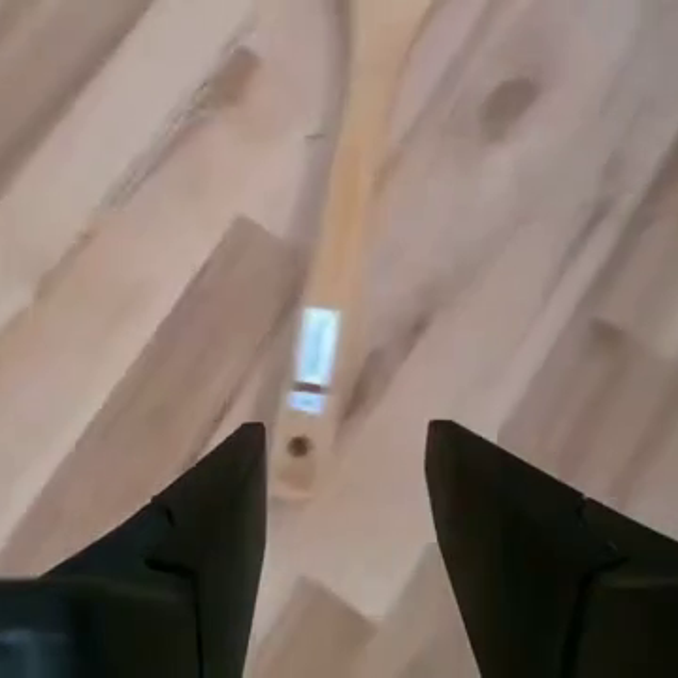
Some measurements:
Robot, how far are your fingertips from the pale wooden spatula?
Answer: Estimated at 7.6 inches.
